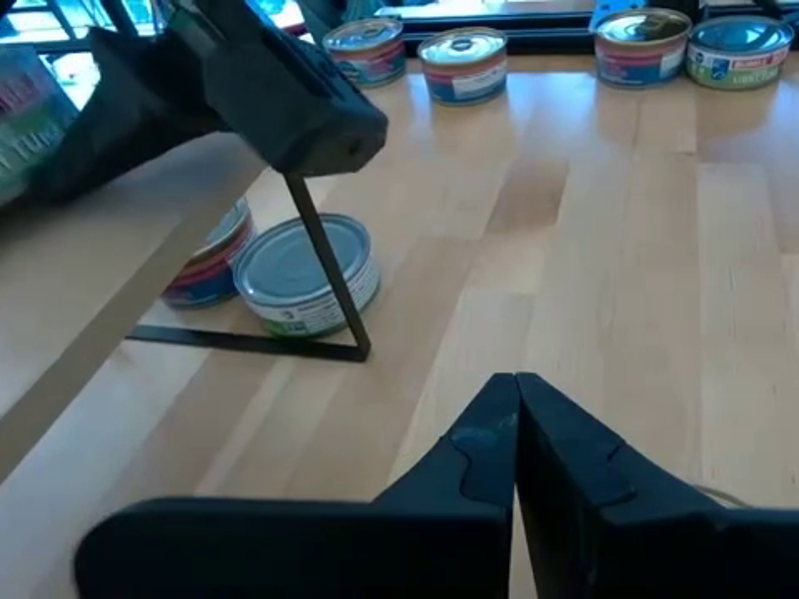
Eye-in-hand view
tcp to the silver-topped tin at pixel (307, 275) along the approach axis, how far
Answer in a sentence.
In the gripper's forward direction, the gap from the tips to the silver-topped tin at pixel (307, 275) measures 210 mm.
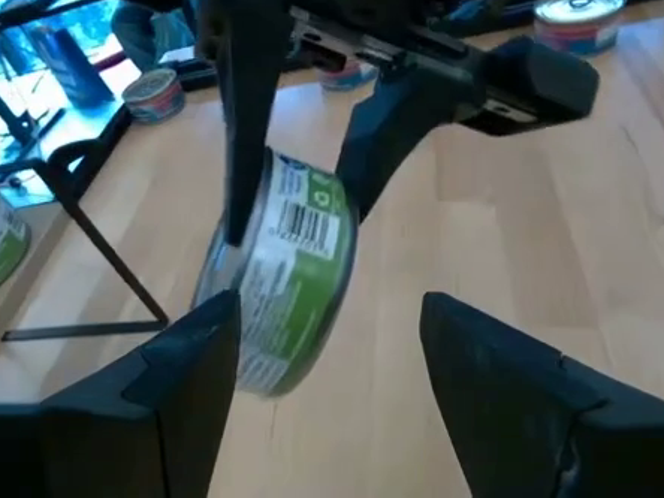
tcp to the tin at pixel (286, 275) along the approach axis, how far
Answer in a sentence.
In the gripper's forward direction, the gap from the tips to the tin at pixel (286, 275) measures 39 mm.
